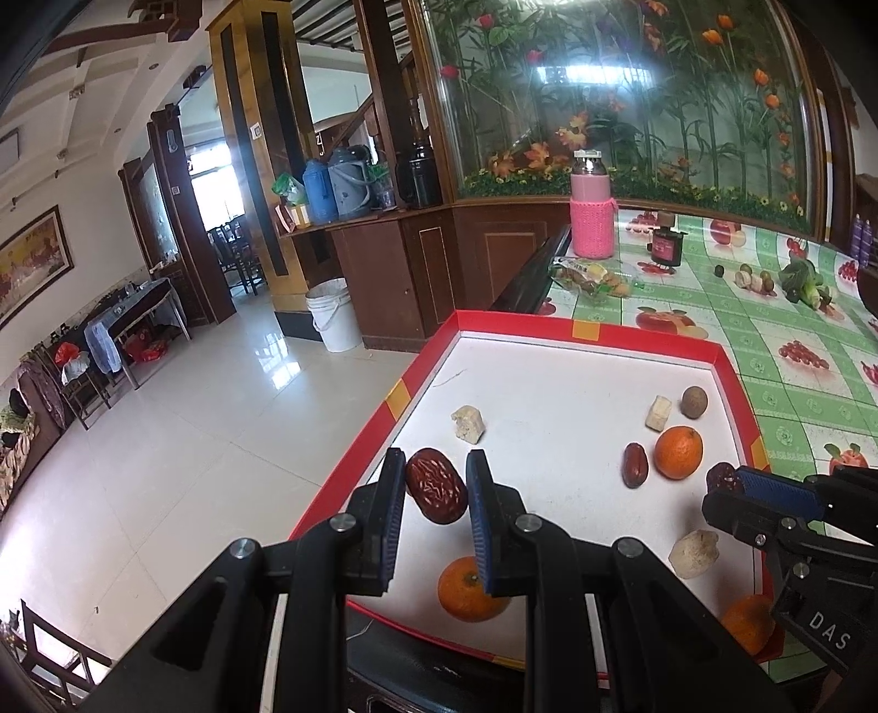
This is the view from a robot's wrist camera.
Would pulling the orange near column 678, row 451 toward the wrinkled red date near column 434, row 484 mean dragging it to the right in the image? no
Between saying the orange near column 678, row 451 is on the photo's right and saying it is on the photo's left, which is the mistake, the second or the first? the second
